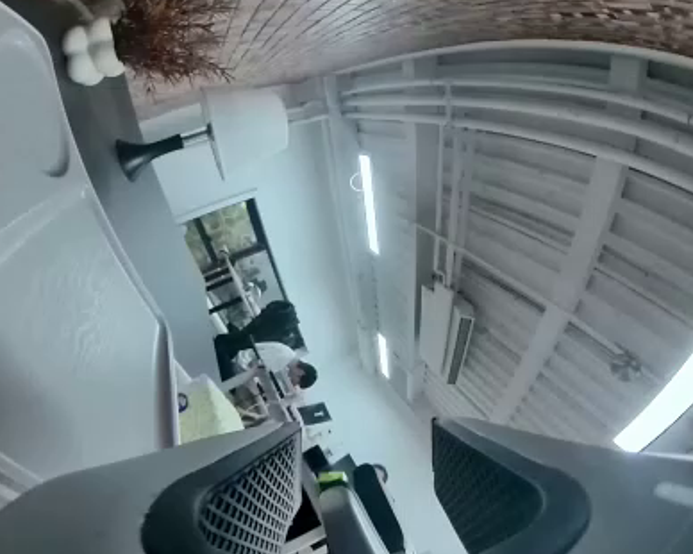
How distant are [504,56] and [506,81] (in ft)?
1.925

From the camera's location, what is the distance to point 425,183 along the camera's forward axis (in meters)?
2.632

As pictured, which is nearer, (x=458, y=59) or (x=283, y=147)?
(x=283, y=147)

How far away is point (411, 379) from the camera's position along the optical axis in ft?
13.980

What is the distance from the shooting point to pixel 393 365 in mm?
4666

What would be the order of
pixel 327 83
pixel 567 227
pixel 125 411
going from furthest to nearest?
pixel 327 83, pixel 567 227, pixel 125 411

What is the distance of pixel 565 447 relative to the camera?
0.193 feet

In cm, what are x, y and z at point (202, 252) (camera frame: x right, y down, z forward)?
(-220.3, -37.0, 386.5)

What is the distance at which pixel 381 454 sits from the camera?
3825mm

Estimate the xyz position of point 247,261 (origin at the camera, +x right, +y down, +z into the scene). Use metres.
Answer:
(-1.566, -0.240, 4.121)

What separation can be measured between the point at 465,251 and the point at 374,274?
2.080 metres

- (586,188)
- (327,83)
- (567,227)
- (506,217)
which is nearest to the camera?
(586,188)

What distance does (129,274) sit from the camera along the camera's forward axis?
192 millimetres

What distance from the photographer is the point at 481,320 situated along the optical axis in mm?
2897

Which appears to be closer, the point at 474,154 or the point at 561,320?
the point at 561,320

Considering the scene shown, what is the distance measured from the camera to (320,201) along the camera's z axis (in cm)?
418.2

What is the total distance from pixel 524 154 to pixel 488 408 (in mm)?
3203

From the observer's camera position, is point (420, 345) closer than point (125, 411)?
No

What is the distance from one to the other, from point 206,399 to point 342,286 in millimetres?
4761

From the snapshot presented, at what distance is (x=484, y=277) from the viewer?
2644mm

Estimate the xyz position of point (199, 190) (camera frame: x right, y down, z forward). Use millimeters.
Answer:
(-2049, -1198, 3404)

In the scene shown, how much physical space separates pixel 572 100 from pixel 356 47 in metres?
1.290

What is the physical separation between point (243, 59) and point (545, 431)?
422.6cm
